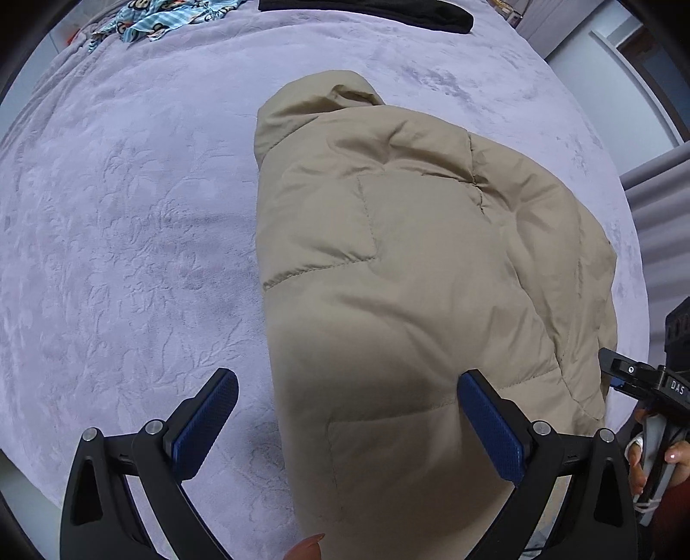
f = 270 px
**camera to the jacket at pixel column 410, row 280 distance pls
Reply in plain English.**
11.2 cm or so.

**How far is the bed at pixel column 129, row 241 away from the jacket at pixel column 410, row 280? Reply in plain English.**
Just about 26.8 cm.

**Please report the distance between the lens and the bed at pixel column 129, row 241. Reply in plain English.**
Its depth is about 20.1 cm.

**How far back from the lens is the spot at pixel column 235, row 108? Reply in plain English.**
The camera is 23.8 cm from the spot at pixel column 235, row 108.

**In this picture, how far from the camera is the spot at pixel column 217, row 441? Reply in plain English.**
17.8 cm from the camera.

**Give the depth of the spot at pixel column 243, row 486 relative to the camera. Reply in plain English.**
It's roughly 16.9 cm from the lens.

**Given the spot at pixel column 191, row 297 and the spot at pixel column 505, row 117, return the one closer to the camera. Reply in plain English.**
The spot at pixel column 191, row 297 is closest.

